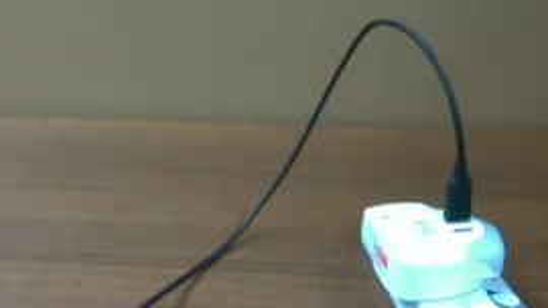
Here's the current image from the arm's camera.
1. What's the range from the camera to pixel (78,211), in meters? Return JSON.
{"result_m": 0.49}
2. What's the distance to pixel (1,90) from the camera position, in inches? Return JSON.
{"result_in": 25}
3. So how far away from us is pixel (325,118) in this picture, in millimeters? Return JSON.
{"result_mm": 650}
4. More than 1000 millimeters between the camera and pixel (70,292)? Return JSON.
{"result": false}
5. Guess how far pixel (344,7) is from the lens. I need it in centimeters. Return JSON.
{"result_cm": 60}
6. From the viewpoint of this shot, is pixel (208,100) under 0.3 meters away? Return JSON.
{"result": false}
